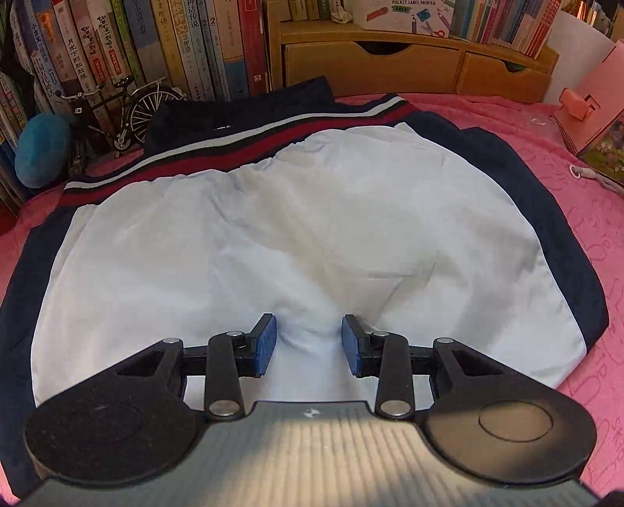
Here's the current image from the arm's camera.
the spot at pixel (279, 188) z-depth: 17.5 centimetres
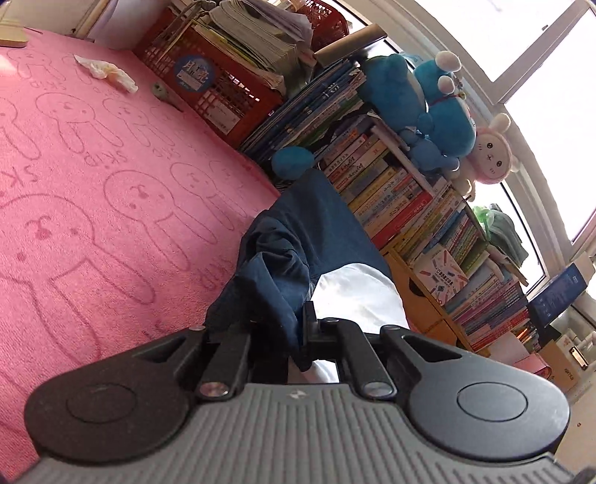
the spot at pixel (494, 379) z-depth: 5.3 centimetres
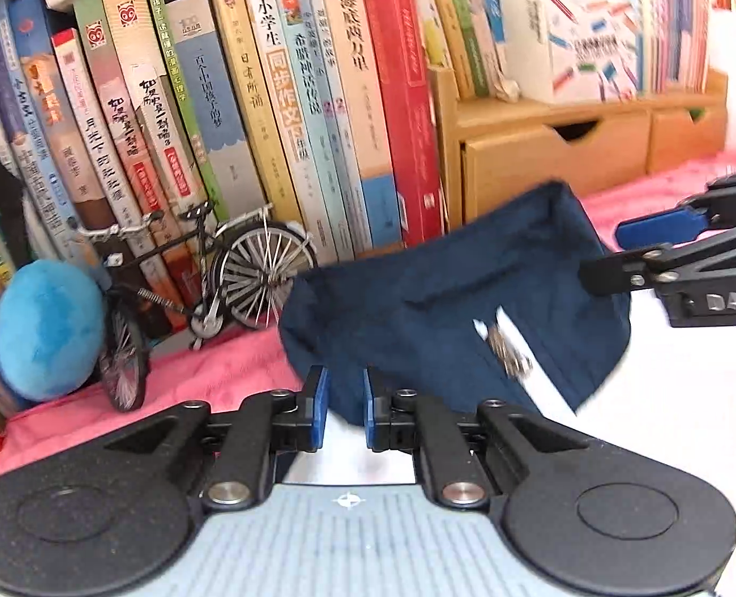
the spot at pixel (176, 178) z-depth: 20.6 centimetres
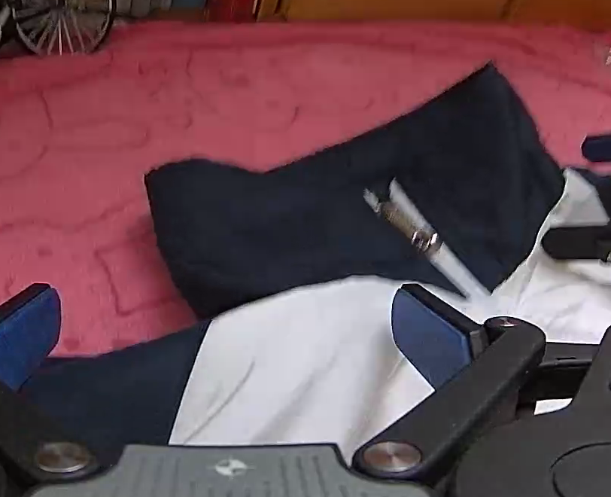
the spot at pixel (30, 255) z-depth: 19.1 centimetres
